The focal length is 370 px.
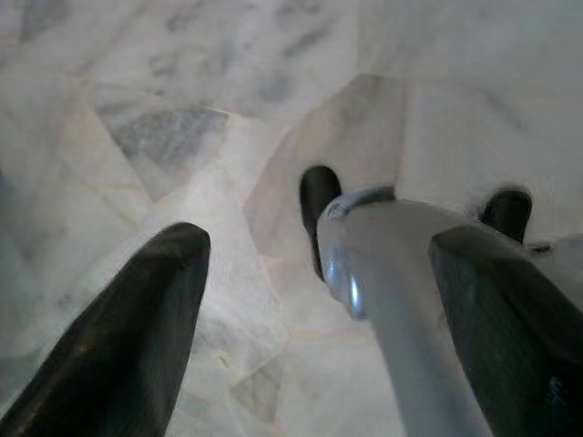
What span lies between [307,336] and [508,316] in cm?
61.5

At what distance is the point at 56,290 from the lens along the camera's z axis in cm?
67.4

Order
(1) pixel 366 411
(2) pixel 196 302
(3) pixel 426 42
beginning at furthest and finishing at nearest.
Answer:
(1) pixel 366 411 > (3) pixel 426 42 > (2) pixel 196 302

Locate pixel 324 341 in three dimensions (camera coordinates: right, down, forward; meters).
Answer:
(0.056, 0.223, 0.649)

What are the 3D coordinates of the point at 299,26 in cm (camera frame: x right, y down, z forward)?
(1.0, -29.6, 58.3)

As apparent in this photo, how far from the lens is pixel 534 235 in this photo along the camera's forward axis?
604mm

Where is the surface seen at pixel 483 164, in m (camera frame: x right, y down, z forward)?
(0.308, -0.082, 0.597)

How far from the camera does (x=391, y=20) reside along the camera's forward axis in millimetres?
578

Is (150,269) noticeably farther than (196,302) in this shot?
No

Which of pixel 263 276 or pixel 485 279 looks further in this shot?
pixel 263 276

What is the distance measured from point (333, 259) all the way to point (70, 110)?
1.887ft

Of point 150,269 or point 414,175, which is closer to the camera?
point 150,269

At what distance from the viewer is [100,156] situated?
62.8cm

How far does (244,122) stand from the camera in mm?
604

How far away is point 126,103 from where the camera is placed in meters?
0.613

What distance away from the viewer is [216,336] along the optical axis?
25.95 inches

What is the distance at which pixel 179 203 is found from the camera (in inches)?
24.73

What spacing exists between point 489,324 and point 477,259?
13 millimetres

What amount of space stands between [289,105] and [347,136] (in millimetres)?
106

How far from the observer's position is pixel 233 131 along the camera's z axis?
23.88 inches

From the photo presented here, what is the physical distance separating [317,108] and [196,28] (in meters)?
0.231

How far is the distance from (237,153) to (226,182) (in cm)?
5.2

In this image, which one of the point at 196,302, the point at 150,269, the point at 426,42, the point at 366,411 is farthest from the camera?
the point at 366,411
